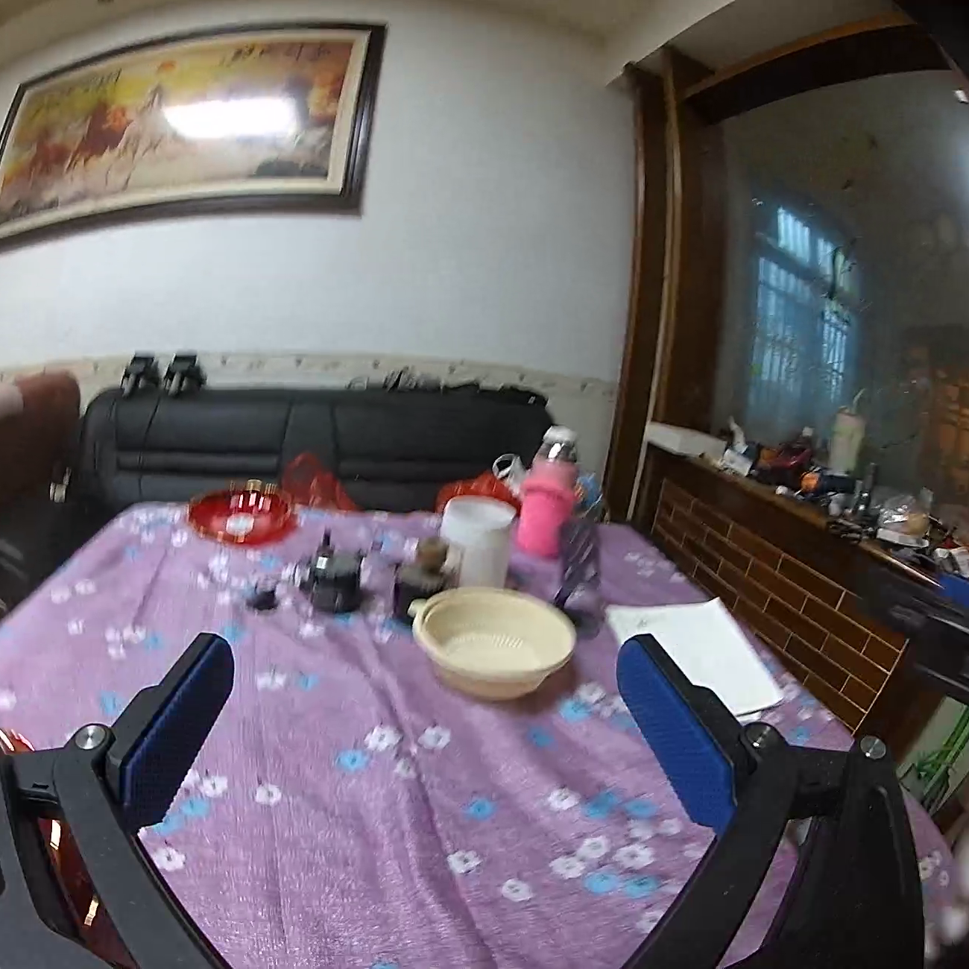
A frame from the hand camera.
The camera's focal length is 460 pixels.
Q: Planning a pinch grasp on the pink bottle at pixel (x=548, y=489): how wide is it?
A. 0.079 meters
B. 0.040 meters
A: A.
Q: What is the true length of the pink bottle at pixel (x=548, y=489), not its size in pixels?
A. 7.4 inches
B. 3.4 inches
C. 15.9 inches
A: A.
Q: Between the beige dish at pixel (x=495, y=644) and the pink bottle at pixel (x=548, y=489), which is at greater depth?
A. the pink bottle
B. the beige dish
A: A.
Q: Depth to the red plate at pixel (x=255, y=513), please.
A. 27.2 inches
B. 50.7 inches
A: A.
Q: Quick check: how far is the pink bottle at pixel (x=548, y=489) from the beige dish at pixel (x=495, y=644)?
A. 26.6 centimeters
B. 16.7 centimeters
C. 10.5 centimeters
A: A.
